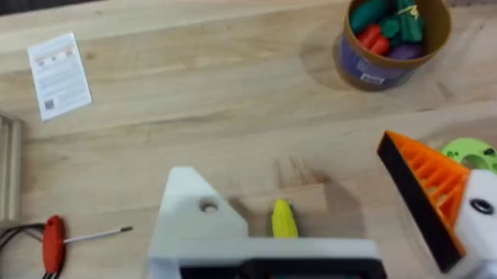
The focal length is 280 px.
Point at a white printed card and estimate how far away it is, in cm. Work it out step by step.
Location: (60, 74)
Opposite edges: (34, 82), (83, 69)
Apparent span = √((83 - 34)² + (82 - 69)²) = 51 px
Actual span ≈ 9.9 cm
Distance = focal length × actual span / apparent span = 280 × 9.9 / 51 = 54.4 cm
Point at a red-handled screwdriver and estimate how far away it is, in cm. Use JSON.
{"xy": [53, 244], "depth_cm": 42.0}
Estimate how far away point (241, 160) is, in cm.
45.8
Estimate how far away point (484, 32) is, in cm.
50.9
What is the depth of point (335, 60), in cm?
50.9
